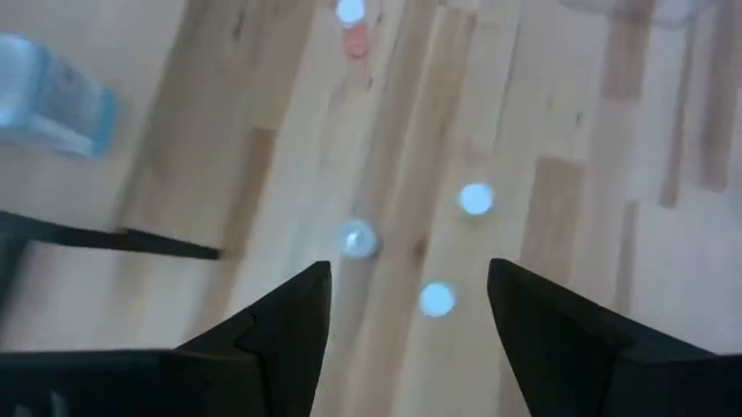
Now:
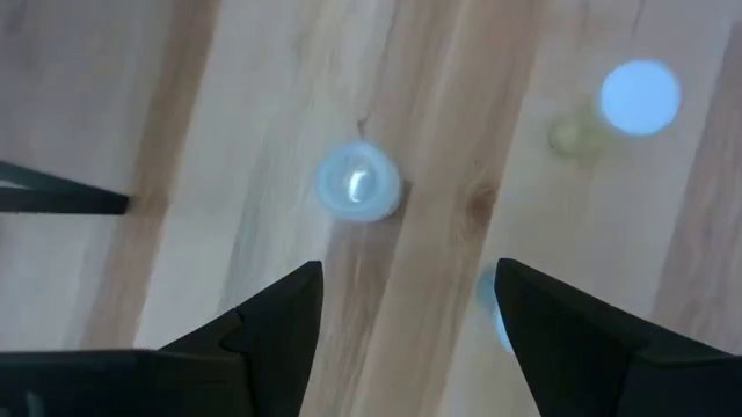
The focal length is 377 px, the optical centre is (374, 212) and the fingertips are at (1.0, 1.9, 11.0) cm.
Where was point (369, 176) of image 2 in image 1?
[360, 234]
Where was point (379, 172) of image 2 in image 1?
[365, 232]
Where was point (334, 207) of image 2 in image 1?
[343, 250]
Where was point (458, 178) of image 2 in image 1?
[407, 235]
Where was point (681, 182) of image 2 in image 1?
[521, 236]
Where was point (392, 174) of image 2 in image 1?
[371, 233]
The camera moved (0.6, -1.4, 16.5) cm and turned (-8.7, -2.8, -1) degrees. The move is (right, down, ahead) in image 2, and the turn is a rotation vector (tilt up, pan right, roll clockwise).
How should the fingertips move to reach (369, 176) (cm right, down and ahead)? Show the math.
Same point in image 1: (360, 234)
Lens distortion: small, but the point shifts too little to triangulate reliably
Depth ≈ 13.9 cm
Right of the camera = (x - centre x) × depth / focal length = (369 - 374) × 13.9 / 377 = -0.2 cm
Down from the camera = (y - centre y) × depth / focal length = (176 - 212) × 13.9 / 377 = -1.3 cm
From the fingertips = (right, down, depth) - fingertips = (-0.2, -1.3, 13.9) - (1.0, 1.9, 11.0) = (-1.2, -3.2, 2.9) cm
Between the fingers? no
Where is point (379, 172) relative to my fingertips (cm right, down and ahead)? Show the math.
Same point in image 1: (365, 232)
Lens distortion: small
Without the rotation = (365, 232) rotated by (8.7, 2.8, 1) degrees = (384, 175)
Parallax in x = 384 - 379 = 5 px, too small to triangulate
Depth ≈ 13.9 cm
Right of the camera = (x - centre x) × depth / focal length = (379 - 374) × 13.9 / 377 = 0.2 cm
Down from the camera = (y - centre y) × depth / focal length = (172 - 212) × 13.9 / 377 = -1.5 cm
From the fingertips = (right, down, depth) - fingertips = (0.2, -1.5, 13.9) - (1.0, 1.9, 11.0) = (-0.8, -3.4, 2.9) cm
Between the fingers? no
